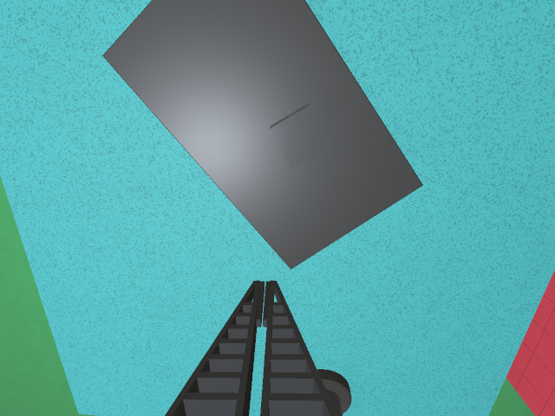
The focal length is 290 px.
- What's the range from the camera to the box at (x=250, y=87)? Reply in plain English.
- The distance from the camera to the box at (x=250, y=87) is 22.8 cm.
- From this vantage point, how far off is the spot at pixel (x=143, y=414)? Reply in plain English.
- The spot at pixel (x=143, y=414) is at a depth of 50.5 cm.
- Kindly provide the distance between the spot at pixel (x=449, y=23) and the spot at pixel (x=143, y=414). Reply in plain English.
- Measured point to point, the spot at pixel (x=449, y=23) and the spot at pixel (x=143, y=414) are 71.1 cm apart.
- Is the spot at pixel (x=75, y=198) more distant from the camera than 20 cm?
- yes
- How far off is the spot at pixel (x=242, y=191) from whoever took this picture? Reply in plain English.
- Measured from the camera, the spot at pixel (x=242, y=191) is 26.0 cm away.
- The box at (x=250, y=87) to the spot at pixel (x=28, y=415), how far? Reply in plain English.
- distance from the box at (x=250, y=87) to the spot at pixel (x=28, y=415) is roughly 279.2 cm
